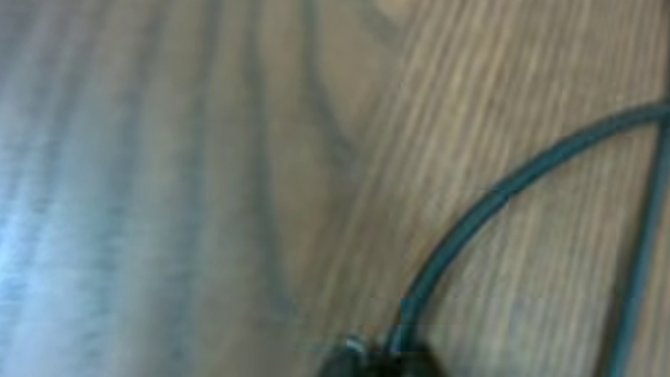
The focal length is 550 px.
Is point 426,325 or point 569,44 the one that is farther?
point 569,44

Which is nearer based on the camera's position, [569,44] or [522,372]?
[522,372]

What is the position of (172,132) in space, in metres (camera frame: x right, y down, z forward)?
(-0.032, -0.012, 0.114)

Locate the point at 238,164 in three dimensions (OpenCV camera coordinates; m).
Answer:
(-0.019, -0.005, 0.113)

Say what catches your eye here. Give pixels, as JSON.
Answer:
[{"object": "looped cable", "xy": [531, 170]}]

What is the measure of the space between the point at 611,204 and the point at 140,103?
0.10 metres

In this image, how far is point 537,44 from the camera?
0.412 ft

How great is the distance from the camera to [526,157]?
11.7 centimetres

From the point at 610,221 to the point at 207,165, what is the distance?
0.283 feet

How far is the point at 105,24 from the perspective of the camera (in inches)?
4.74

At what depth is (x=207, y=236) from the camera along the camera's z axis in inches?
4.29

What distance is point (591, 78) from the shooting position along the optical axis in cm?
12.4

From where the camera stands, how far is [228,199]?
11.1 centimetres

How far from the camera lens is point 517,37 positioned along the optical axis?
12.6cm

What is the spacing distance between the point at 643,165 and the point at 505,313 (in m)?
0.05

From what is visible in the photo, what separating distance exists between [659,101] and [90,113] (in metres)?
0.13

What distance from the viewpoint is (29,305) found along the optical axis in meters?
0.10
